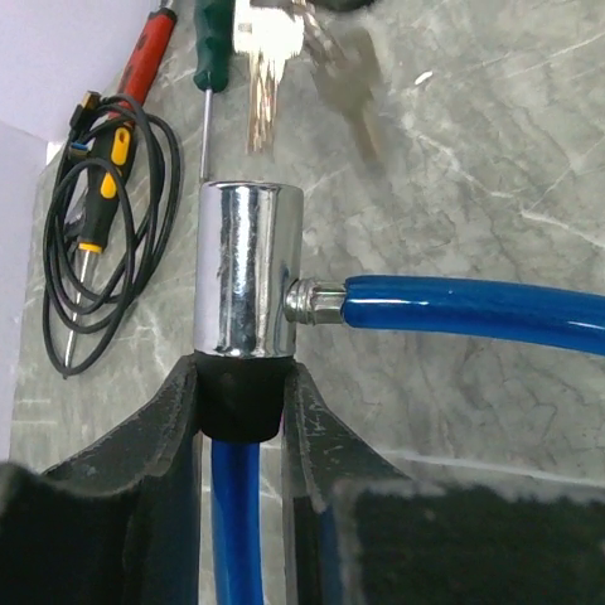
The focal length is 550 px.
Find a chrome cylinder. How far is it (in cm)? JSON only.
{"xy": [250, 213], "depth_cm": 12.0}
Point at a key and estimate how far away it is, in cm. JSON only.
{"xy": [347, 74], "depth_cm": 26.6}
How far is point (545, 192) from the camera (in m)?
0.179
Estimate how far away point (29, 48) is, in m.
0.534
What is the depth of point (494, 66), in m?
0.206
